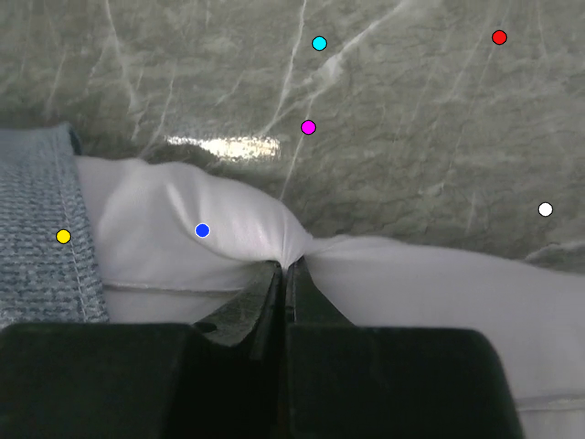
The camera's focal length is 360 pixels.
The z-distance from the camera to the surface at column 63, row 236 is 7in.
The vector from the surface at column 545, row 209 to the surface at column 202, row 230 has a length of 8in.
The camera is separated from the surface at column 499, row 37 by 9in.
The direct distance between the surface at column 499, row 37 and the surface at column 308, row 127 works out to 5in.
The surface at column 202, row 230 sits 7in from the camera.
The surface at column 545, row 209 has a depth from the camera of 9in.
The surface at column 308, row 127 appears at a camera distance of 9in.
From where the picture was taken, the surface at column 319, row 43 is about 9in away.
